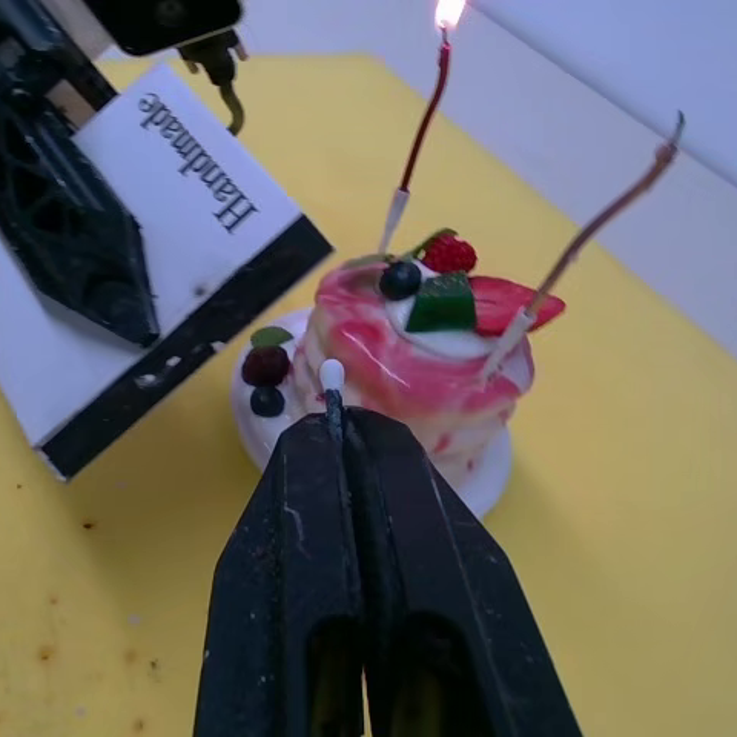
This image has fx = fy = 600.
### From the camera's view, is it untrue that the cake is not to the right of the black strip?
Yes.

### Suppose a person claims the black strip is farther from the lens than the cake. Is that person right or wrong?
Wrong.

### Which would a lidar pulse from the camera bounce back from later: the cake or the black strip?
The cake.

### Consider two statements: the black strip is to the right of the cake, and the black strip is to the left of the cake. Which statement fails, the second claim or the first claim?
The first claim.

